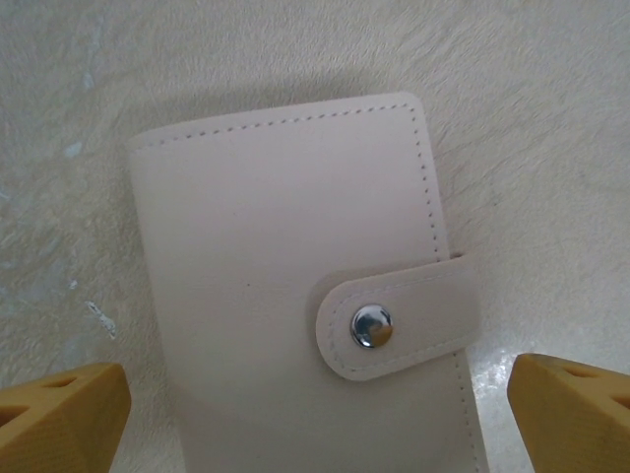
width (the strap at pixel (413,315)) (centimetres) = 2.2
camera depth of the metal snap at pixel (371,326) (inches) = 3.3
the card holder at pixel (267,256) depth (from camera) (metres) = 0.085
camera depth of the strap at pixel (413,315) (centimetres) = 8.7
